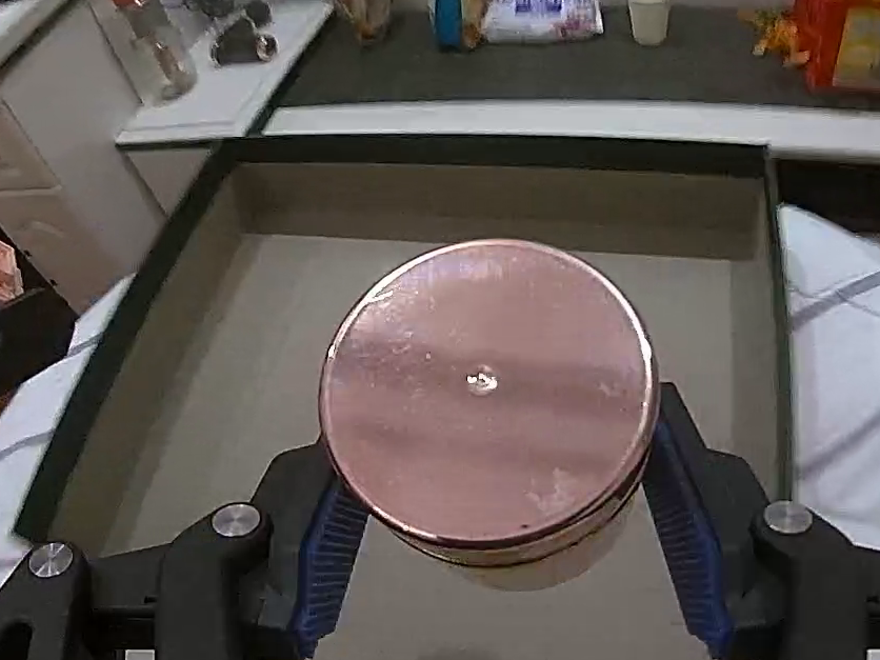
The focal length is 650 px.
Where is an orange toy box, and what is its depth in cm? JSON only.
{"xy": [866, 47], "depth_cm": 78.2}
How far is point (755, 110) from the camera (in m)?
0.844
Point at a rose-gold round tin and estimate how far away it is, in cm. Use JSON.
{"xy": [493, 380], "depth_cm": 9.2}
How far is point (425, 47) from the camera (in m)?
1.054
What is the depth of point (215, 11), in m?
1.174
